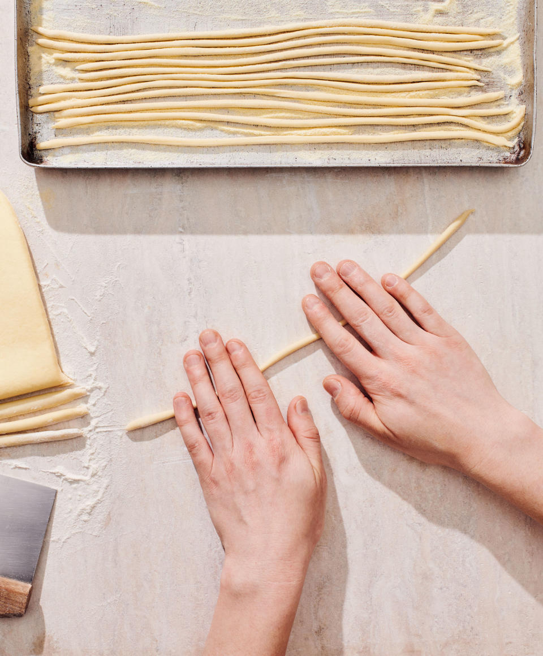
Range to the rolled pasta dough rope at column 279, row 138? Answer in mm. Roughly 412 millimetres.
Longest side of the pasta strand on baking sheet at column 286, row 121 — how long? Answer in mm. Roughly 321 millimetres.
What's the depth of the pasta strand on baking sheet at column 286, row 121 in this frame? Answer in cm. Roughly 41.3 centimetres.
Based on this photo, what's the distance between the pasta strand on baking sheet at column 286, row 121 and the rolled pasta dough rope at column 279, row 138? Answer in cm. Roughly 1.3 centimetres.
